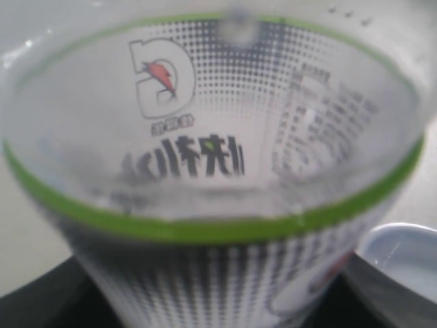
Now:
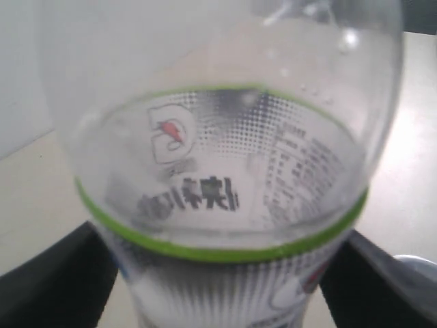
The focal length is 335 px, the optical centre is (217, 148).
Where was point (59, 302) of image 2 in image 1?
on the gripper
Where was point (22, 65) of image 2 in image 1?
out of view
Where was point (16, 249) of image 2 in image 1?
out of view
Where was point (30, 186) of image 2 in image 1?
out of view
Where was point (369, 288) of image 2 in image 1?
on the gripper
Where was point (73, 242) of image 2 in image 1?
on the gripper
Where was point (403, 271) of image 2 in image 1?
on the gripper
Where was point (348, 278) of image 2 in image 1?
on the gripper
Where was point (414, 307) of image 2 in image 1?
on the gripper
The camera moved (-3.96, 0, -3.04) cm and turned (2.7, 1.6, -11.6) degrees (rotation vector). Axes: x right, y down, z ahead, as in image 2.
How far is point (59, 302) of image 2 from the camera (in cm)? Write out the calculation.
In image 1: it moves with the camera, so can't triangulate
Depth ≈ 7.7 cm
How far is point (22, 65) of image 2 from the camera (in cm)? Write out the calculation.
In image 1: out of view, so can't triangulate
Depth ≈ 29.4 cm
